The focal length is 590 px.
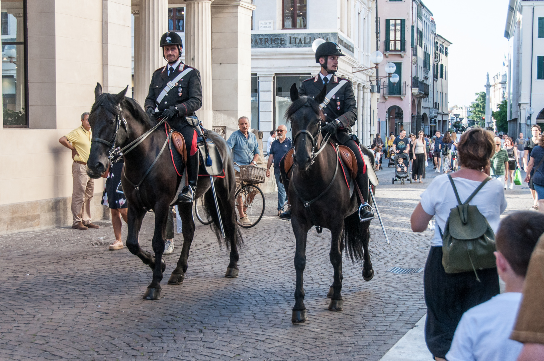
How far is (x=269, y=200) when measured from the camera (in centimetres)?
1630

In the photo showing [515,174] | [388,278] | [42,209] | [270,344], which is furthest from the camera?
[515,174]

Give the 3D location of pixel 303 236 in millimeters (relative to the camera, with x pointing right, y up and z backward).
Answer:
(311, -554, -5828)

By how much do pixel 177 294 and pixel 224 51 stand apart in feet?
43.0

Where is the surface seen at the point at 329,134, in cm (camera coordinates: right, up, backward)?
(60, 48, -611)

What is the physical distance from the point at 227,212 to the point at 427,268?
14.8 feet

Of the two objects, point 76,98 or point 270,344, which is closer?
point 270,344

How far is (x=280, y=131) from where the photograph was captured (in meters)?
12.8

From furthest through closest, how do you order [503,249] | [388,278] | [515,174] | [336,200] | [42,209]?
1. [515,174]
2. [42,209]
3. [388,278]
4. [336,200]
5. [503,249]

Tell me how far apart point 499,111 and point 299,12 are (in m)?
55.3

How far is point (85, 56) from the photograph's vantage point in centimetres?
1217

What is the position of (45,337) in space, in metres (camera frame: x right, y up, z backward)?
(-1.89, -1.31, -4.88)

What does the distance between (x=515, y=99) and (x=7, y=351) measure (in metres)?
70.5

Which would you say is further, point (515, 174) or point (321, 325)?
point (515, 174)

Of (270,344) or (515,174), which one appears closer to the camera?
(270,344)

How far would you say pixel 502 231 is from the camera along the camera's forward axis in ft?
6.37

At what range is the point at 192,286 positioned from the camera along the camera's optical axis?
676 cm

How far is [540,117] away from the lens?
5678 centimetres

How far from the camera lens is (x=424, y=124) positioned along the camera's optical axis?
259ft

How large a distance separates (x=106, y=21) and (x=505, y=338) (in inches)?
476

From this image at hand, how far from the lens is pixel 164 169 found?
6582mm

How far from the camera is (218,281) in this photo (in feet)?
23.1

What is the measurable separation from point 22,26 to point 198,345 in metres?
9.24
